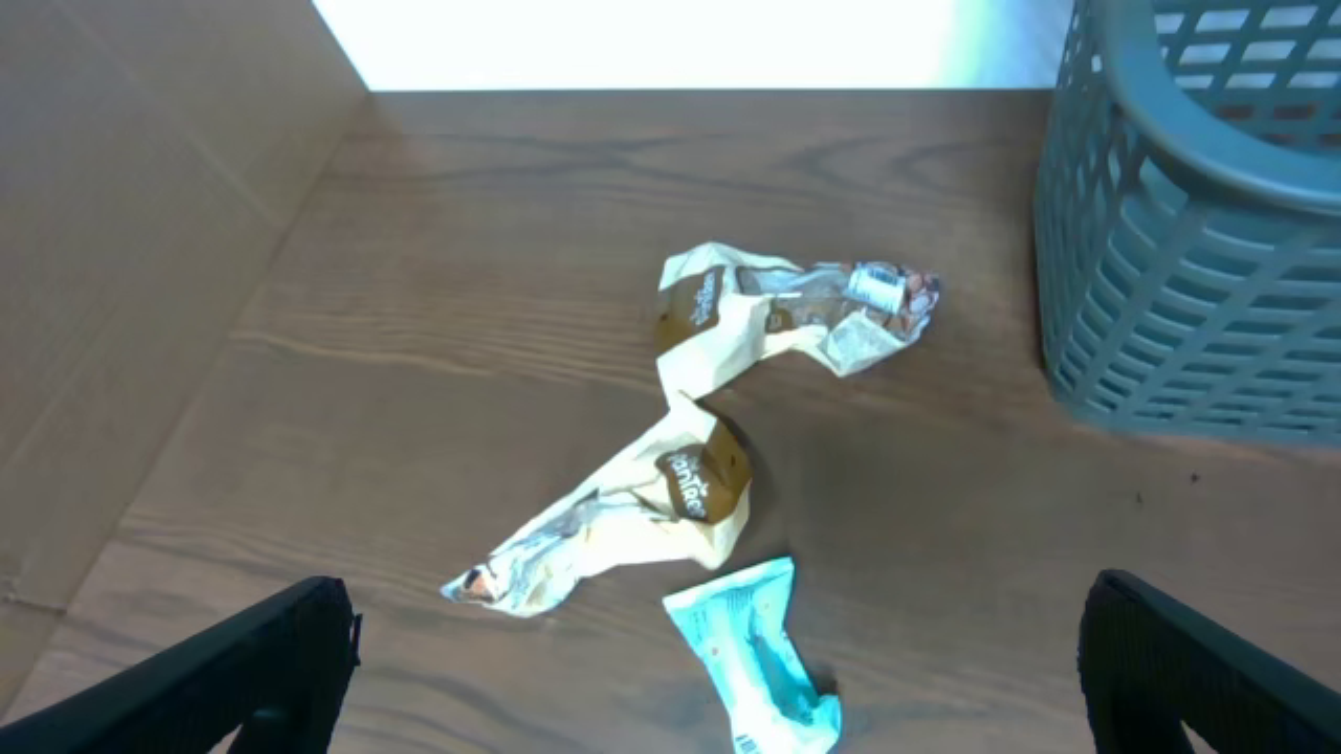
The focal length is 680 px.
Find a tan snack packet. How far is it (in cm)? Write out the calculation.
Position in the image: (751, 306)
Endpoints: (658, 315), (915, 341)
Size in the image = sqrt((915 - 658)^2 + (341 - 315)^2) = 258 px
Actual size: about 19.3 cm
Depth = focal length * actual size / size in the image = 680 * 19.3 / 258 = 50.9 cm
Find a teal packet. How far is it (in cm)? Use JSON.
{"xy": [728, 614], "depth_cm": 40.4}
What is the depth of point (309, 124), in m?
0.720
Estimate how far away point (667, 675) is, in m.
0.436
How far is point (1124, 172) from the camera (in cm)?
29.0
